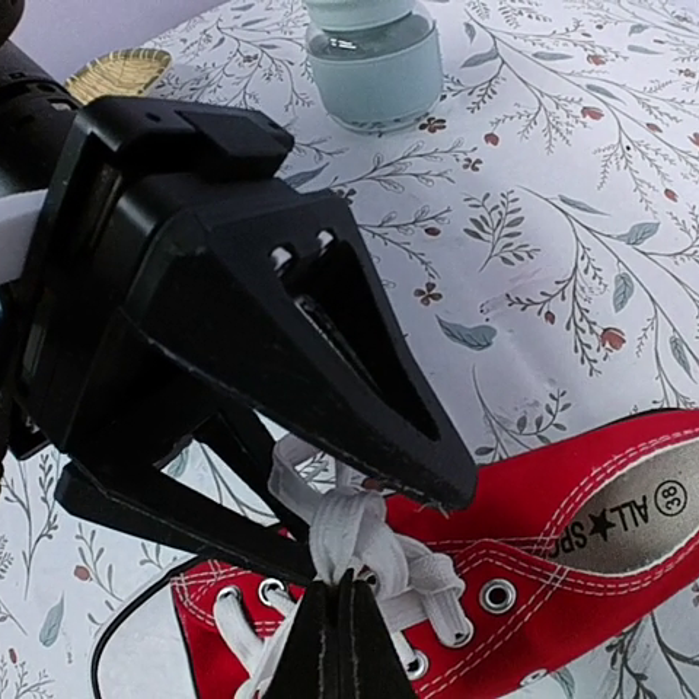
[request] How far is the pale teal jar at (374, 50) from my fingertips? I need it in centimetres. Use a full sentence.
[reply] The pale teal jar at (374, 50) lies roughly 26.0 cm from the fingertips.
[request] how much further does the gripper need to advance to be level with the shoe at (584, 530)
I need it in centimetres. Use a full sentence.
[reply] Only counting the approach direction, the shoe at (584, 530) is forward of the fingertip plane by 4.4 cm.
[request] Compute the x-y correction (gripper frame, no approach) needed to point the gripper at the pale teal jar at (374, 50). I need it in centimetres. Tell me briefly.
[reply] The gripper should go 2.3 cm right and 13.3 cm up.
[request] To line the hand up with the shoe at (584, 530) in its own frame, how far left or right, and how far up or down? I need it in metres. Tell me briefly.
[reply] Move 0.085 m right and 0.033 m down.
